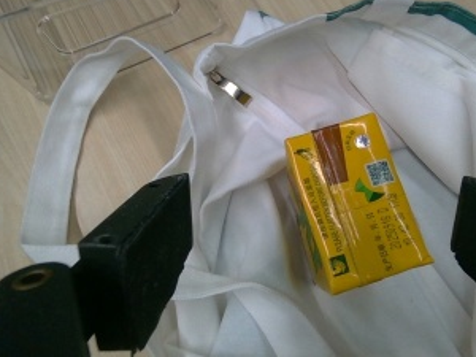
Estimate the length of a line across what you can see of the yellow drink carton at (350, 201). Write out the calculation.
True size ≈ 6.1 cm
Edges: (326, 127), (377, 279)
Apparent size = √((377 - 326)² + (279 - 127)²) = 160 px
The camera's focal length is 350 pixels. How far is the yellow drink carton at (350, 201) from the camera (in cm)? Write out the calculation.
Depth = focal length × true size / apparent size = 350 × 6.1 / 160 = 13.3 cm
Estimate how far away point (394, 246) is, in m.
0.127
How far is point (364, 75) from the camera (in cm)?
24.9
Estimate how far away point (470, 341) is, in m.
0.210
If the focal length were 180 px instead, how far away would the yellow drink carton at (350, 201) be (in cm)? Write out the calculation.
Depth = focal length × true size / apparent size = 180 × 6.1 / 160 = 6.9 cm
